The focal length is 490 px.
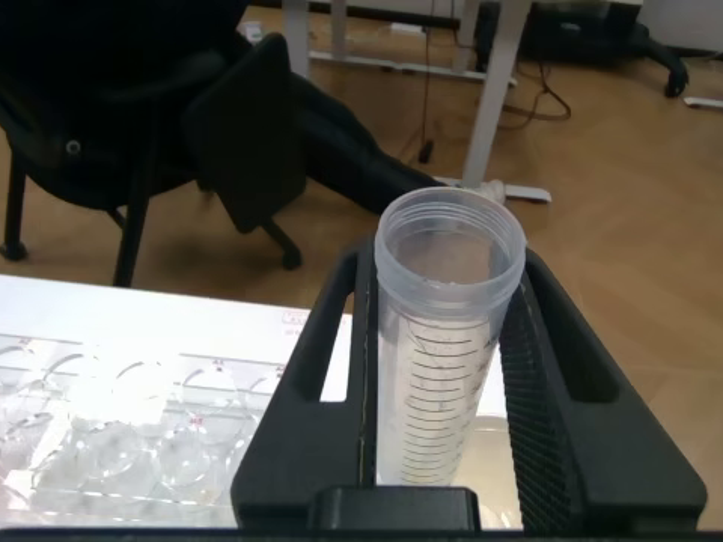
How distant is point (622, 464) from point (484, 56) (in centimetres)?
264.4

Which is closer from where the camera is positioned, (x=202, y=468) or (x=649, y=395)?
(x=202, y=468)

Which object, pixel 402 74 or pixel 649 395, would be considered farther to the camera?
pixel 402 74

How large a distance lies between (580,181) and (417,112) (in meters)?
0.755

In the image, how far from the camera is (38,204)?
61.97 inches

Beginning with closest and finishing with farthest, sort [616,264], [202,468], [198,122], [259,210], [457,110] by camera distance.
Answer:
[202,468]
[198,122]
[259,210]
[616,264]
[457,110]

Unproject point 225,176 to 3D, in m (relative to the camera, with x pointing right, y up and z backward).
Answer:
(-0.248, 0.173, -0.920)

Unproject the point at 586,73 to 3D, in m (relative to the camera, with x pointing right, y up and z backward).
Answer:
(1.195, 1.051, -2.506)

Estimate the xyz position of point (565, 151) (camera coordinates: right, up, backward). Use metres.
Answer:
(0.841, 0.493, -1.953)

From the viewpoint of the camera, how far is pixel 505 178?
1.795 metres

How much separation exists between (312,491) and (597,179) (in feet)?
6.621

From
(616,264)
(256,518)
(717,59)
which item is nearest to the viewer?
(256,518)

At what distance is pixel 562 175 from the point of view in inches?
72.09

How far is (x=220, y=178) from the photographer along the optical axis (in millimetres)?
915

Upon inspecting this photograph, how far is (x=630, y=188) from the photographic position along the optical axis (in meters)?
1.799

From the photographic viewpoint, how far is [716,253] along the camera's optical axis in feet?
5.140

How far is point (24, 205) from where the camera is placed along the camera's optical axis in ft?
5.135

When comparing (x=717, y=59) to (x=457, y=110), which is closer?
(x=457, y=110)

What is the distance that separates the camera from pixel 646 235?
1.610 m

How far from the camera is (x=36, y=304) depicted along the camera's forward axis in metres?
0.398

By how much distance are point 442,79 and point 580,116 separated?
68.1cm

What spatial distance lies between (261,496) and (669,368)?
4.767 feet

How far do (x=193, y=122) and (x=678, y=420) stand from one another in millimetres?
1252
